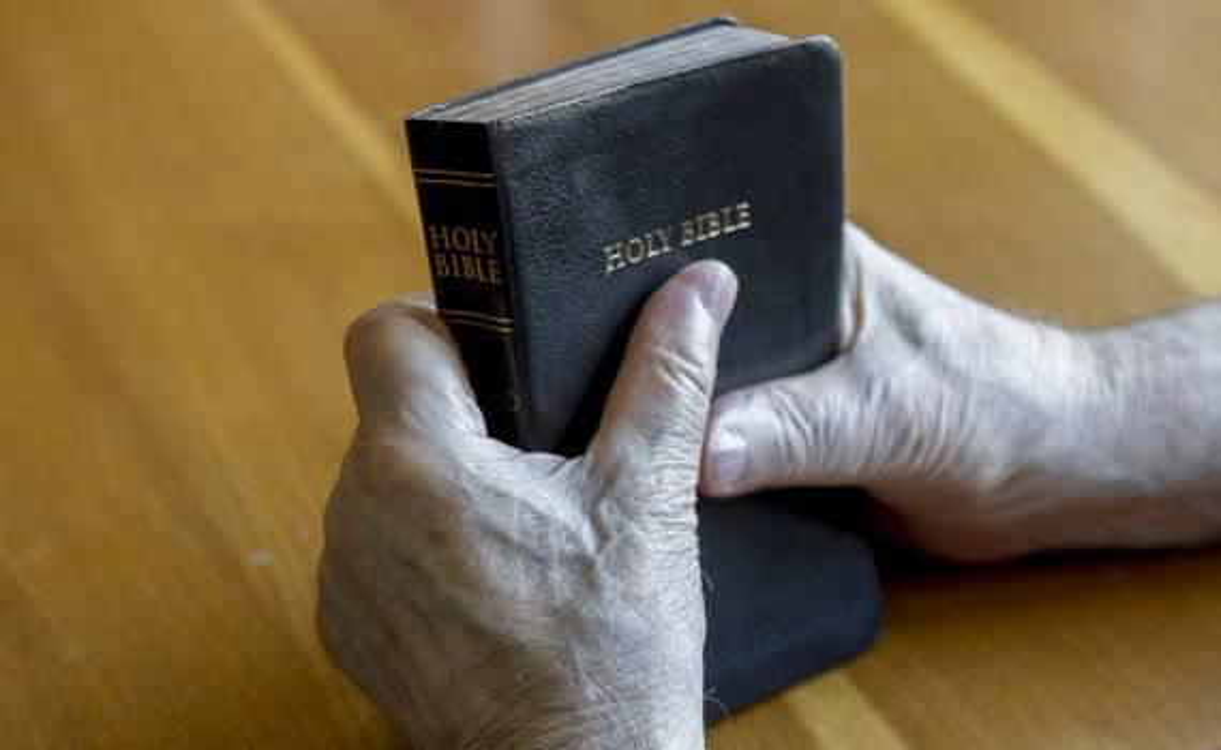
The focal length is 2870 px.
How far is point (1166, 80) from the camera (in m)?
1.048
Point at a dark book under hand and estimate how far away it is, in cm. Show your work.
Location: (613, 238)
Opposite edges: (581, 65), (800, 676)
Apparent size = √((800 - 581)² + (676 - 65)²) = 649 px
True size ≈ 16.5 cm
Distance from the camera = focal length · true size / apparent size = 2870 · 16.5 / 649 = 73.0 cm
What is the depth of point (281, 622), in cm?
80.1
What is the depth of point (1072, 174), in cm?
99.4
